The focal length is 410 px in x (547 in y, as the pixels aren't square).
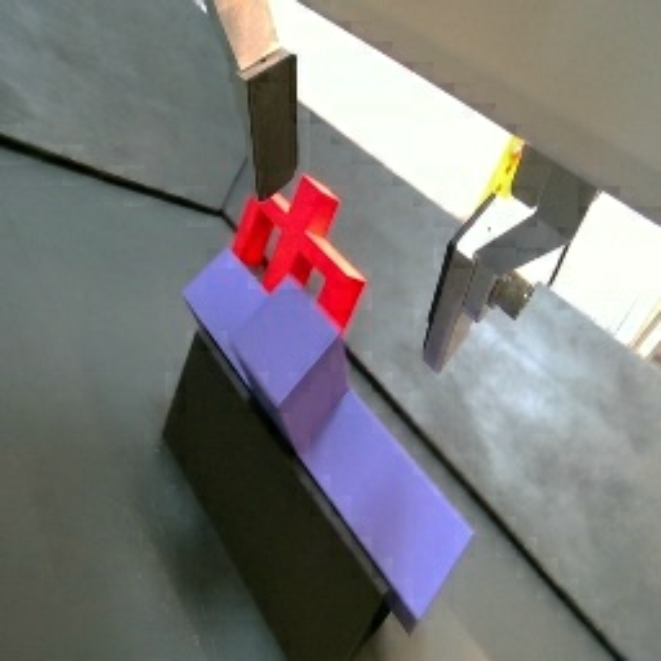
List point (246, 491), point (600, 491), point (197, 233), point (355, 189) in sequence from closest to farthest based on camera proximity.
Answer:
point (246, 491) → point (600, 491) → point (197, 233) → point (355, 189)

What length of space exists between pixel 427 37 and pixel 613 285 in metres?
0.761

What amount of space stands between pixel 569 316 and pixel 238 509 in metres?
0.378

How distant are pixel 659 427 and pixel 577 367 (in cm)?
7.1

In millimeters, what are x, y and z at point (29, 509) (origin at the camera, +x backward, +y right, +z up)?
(-145, -106, -48)

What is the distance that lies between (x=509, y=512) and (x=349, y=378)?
161mm

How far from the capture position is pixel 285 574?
16.0 cm

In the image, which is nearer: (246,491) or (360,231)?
(246,491)

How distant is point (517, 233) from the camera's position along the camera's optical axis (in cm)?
9.4

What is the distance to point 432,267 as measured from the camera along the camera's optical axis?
0.452m

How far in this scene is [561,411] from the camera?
0.364 meters

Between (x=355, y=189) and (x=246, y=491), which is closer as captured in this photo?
(x=246, y=491)

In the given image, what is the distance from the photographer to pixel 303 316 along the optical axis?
0.487 feet

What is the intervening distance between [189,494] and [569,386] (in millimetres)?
347

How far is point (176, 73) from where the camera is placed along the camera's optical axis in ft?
1.567

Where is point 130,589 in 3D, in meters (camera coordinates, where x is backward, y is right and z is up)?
(-0.144, -0.069, -0.069)

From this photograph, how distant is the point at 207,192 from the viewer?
0.506 metres

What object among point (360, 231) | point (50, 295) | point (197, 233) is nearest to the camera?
point (50, 295)

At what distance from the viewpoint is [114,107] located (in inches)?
16.19

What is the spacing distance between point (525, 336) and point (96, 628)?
1.292 feet

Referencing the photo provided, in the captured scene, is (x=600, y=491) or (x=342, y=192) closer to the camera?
(x=600, y=491)

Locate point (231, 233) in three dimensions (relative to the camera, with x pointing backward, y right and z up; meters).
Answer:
(-0.507, -0.115, 0.094)

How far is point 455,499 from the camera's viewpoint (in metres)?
0.326
